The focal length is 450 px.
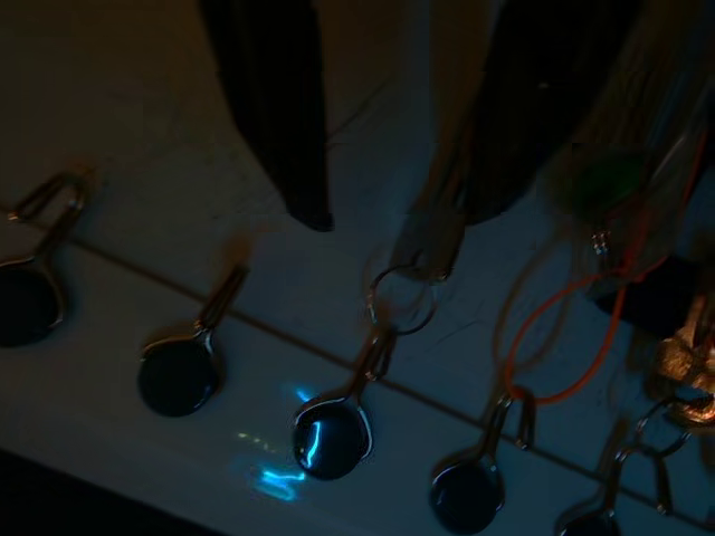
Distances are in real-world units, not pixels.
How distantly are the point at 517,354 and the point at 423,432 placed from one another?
0.130ft

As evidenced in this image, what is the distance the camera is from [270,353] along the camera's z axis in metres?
0.123

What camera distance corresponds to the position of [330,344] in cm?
13.2

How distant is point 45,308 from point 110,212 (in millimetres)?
34

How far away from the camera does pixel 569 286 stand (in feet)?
0.426

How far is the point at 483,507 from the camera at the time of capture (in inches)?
5.37

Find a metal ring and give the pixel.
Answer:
[400, 299]

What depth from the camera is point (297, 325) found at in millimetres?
127

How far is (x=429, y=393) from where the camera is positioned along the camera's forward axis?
138 mm

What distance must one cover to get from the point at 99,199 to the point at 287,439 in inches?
3.33

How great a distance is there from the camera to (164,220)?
4.89 inches

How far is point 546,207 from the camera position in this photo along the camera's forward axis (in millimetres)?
126

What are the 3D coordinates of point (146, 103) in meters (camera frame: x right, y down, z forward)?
(-0.051, -0.038, 0.109)

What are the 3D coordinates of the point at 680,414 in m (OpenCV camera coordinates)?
(0.095, 0.045, 0.133)

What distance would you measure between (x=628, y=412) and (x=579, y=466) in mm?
23
